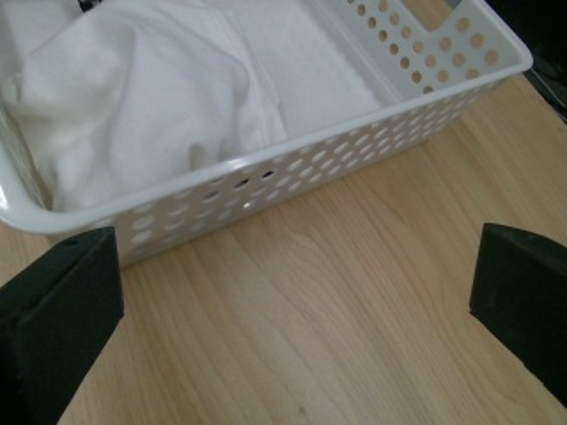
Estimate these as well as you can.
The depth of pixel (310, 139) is 154 mm.
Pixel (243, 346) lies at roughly 190 mm from the camera.
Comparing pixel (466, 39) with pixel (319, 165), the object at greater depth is pixel (466, 39).
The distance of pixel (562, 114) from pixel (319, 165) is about 2012 mm.
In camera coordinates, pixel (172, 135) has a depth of 155 mm.
